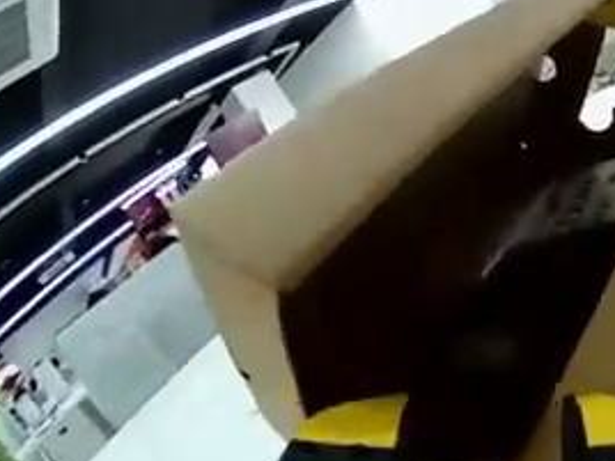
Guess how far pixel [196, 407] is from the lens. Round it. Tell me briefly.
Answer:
Around 0.7 m.
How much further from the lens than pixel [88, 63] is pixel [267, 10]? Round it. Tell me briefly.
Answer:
Something like 1.6 m.
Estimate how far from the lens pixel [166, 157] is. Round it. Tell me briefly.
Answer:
Somewhere near 6.4 m.
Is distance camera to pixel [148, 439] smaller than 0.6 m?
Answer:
no
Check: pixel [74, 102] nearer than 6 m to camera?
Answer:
yes
